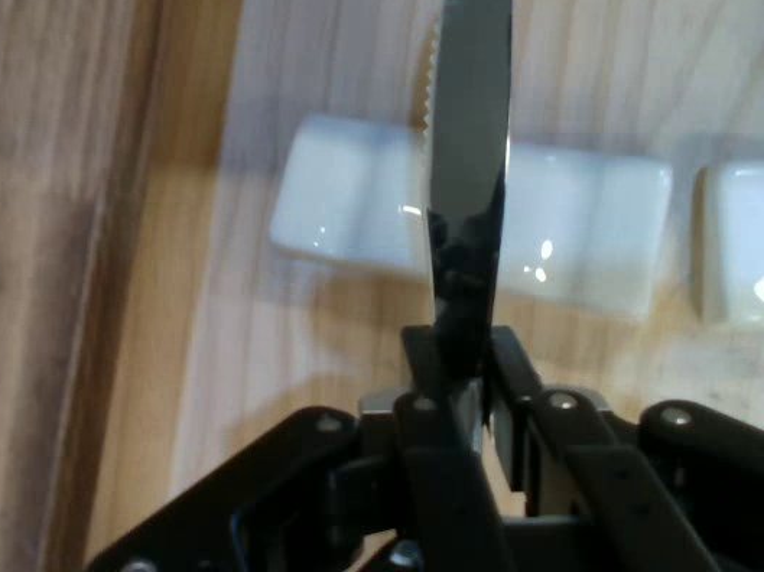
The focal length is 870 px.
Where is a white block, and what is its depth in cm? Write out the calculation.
Pixel: (732, 195)
Edge pixels: (732, 162), (732, 328)
Size in the image = 328 - 162 = 166 px
Physical size ≈ 4.3 cm
Depth = focal length × physical size / size in the image = 870 × 4.3 / 166 = 22.5 cm
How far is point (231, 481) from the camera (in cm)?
12.1
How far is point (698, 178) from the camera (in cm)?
24.5
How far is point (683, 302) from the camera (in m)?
0.241
